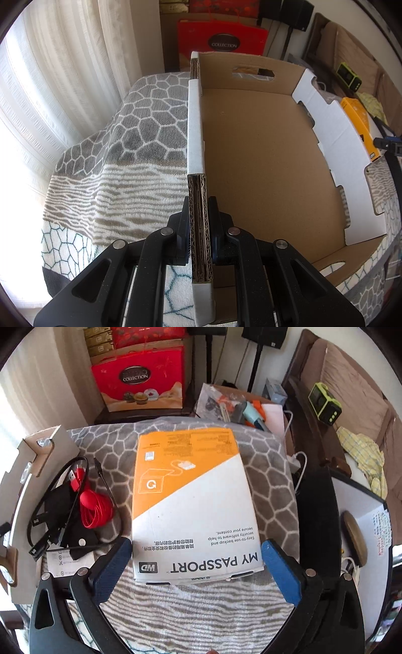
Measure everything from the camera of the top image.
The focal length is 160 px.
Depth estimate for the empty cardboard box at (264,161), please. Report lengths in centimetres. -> The camera sees the empty cardboard box at (264,161) at a depth of 15.2 cm.
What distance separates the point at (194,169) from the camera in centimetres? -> The z-distance from the camera to the point at (194,169) is 8.1 cm.
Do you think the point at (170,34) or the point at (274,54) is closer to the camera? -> Comparing how far the point at (170,34) and the point at (274,54) are from the camera, the nearer is the point at (170,34).
